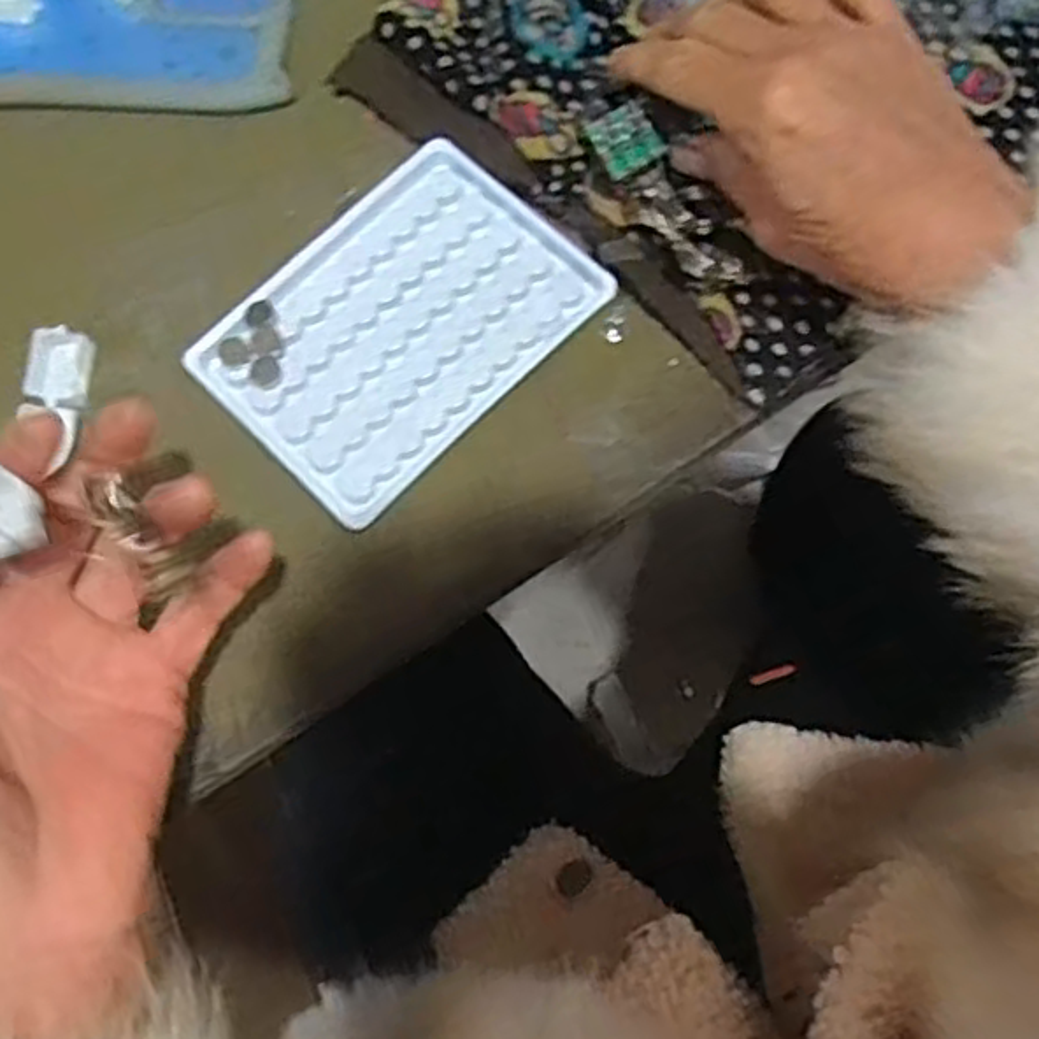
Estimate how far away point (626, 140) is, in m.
0.364
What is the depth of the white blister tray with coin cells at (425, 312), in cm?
36.7
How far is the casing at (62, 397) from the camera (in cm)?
36.7
